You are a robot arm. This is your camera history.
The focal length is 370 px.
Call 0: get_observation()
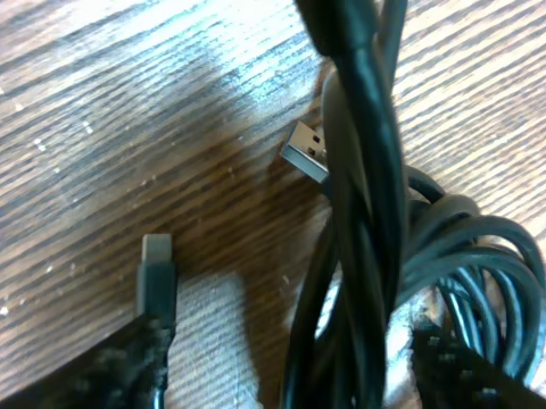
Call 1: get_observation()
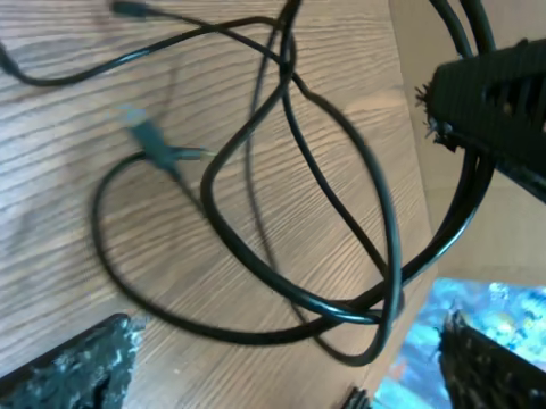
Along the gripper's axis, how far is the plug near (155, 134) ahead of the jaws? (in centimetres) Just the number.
21.9

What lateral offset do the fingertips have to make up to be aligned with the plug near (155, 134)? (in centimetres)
left: 11.0

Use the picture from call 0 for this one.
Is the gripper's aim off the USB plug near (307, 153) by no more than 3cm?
No.

